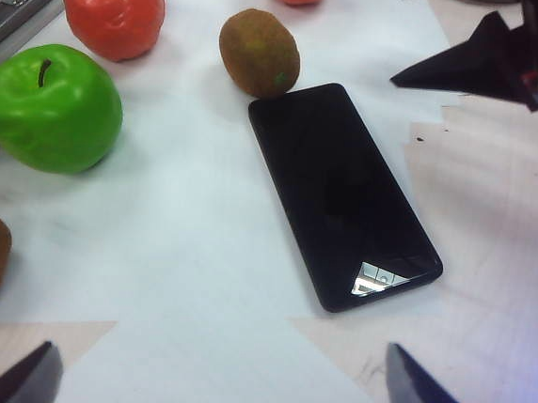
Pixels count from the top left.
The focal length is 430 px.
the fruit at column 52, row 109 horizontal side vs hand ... Left.
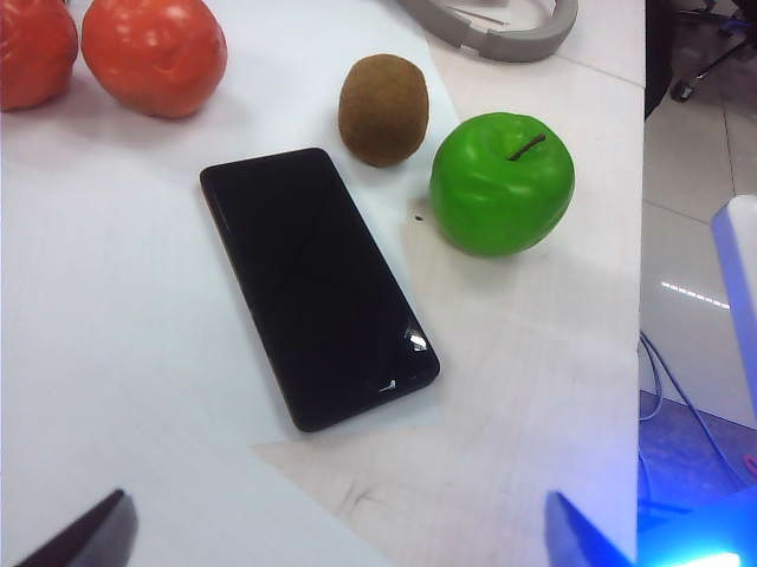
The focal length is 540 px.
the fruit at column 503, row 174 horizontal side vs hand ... Right.
